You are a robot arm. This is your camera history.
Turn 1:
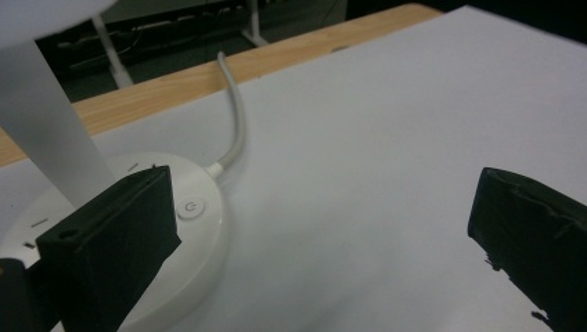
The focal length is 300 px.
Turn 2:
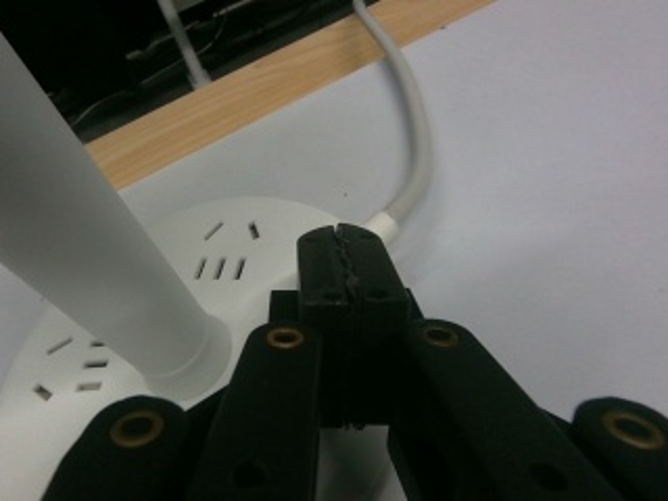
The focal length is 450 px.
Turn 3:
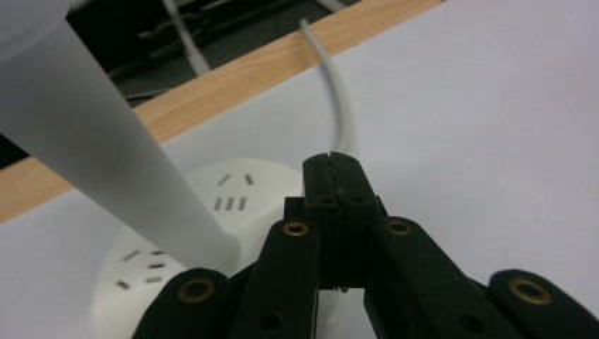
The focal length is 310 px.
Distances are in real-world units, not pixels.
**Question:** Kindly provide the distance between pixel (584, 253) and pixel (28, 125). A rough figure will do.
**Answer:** Approximately 8 inches

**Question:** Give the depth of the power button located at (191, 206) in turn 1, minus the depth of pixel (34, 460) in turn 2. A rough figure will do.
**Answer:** 3 inches

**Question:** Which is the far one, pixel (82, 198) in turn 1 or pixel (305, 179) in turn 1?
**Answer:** Pixel (305, 179) in turn 1

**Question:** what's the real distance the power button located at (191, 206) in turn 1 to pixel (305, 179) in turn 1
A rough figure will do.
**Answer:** Approximately 3 inches

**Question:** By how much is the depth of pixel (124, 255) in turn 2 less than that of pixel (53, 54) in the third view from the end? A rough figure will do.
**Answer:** 55 inches

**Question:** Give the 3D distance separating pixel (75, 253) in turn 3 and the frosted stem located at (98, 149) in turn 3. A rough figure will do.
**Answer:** Approximately 6 inches

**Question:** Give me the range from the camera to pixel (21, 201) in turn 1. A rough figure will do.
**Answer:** Approximately 8 inches

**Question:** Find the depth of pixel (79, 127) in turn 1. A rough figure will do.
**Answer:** Approximately 5 inches

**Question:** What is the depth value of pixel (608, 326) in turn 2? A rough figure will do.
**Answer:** Approximately 5 inches

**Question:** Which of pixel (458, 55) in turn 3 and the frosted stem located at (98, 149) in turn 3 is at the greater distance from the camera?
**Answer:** Pixel (458, 55) in turn 3

